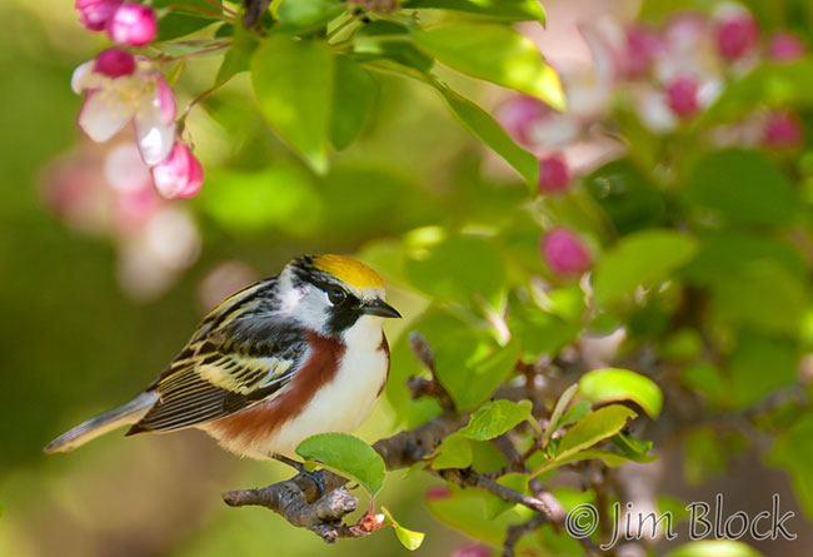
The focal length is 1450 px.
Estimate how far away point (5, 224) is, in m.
0.787
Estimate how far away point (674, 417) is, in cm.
52.6
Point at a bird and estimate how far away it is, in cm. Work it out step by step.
Position in the image: (269, 364)
Opposite edges: (46, 452), (392, 307)
Size in pixels = sqrt((392 - 46)^2 + (452 - 307)^2) = 375 px
Actual size: about 10.2 cm
Distance = focal length * actual size / size in pixels = 1450 * 10.2 / 375 = 39.4 cm
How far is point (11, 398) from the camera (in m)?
0.828
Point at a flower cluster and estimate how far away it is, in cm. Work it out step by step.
Position in the image: (124, 214)
Opposite edges: (68, 154), (179, 275)
Size in pixels = sqrt((179 - 68)^2 + (275 - 154)^2) = 164 px
Actual size: about 6.9 cm
Distance = focal length * actual size / size in pixels = 1450 * 6.9 / 164 = 61.0 cm
